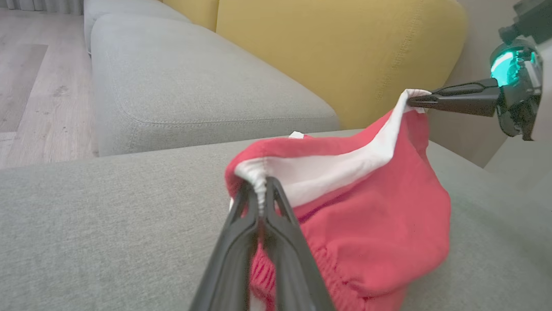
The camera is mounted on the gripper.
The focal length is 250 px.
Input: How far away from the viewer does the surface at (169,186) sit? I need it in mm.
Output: 234
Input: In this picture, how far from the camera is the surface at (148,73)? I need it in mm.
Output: 530
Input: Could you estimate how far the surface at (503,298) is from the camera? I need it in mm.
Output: 215
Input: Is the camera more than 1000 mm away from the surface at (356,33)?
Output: Nope.
